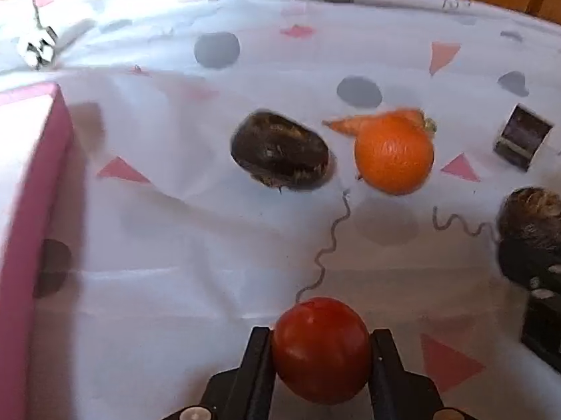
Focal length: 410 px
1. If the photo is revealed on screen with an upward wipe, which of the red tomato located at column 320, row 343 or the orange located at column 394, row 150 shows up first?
the red tomato
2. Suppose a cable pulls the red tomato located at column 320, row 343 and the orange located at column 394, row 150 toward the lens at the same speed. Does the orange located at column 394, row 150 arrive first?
no
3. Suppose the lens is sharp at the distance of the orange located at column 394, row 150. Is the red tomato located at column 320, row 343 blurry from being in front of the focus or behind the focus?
in front of the focus
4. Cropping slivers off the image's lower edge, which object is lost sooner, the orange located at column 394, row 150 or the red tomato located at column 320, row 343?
the red tomato
